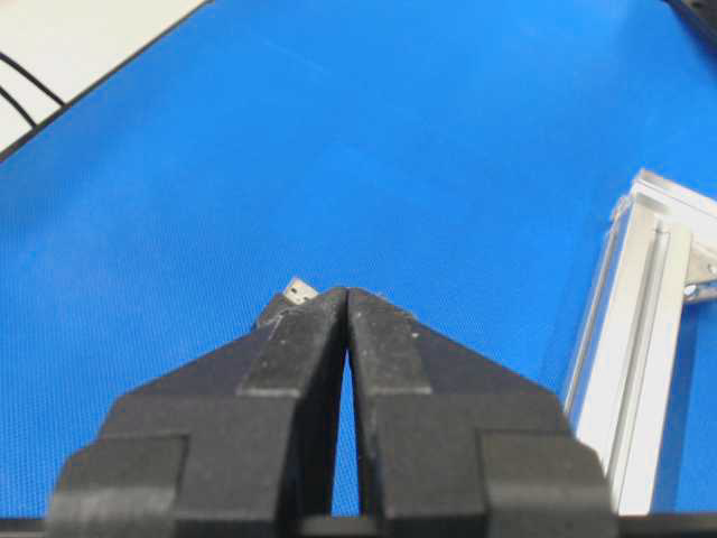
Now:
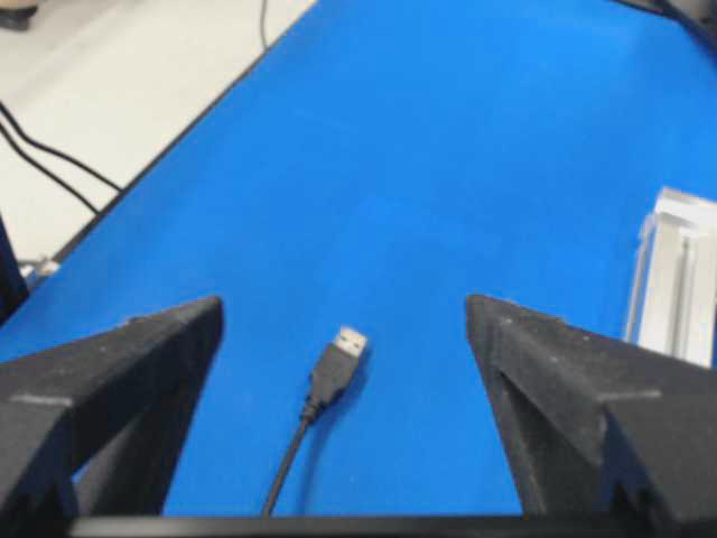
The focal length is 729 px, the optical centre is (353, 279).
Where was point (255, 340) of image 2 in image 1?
[198, 283]
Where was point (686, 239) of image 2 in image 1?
[659, 223]
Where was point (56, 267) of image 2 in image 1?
out of view
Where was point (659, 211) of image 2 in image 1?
[635, 192]
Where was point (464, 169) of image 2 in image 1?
[438, 129]
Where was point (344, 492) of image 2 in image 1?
hidden
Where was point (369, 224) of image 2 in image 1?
[332, 174]
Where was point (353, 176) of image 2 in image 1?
[321, 122]
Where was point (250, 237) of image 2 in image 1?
[203, 173]
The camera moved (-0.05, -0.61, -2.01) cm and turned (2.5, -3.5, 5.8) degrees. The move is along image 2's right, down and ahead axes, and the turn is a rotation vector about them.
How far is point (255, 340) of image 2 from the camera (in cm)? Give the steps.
Match in image 1: (198, 283)
Lens distortion: small
Without the rotation = (198, 283) rotated by (-2.5, 3.5, -5.8) degrees = (247, 328)
Parallax in y = 328 - 340 = -12 px
Pixels from centre = 328 - 279 = 49 px
Depth = (focal length * move down - pixels from centre * move ahead) / parallax = (729 * (-0.61) - 49 * (-2.01)) / (-12) = (-444.69 - (-98.49)) / (-12) = -346.2 / (-12) = 28.8 cm
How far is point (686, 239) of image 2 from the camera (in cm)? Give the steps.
Match in image 1: (659, 223)
Lens distortion: small
Without the rotation = (659, 223) rotated by (-2.5, 3.5, -5.8) degrees = (706, 220)
Parallax in x = 706 - 686 = 20 px
Pixels from centre = 706 - 353 = 353 px
Depth = (focal length * move right - pixels from centre * move ahead) / parallax = (729 * (-0.05) - 353 * (-2.01)) / 20 = (-36.45 - (-709.53)) / 20 = 673.08 / 20 = 33.7 cm
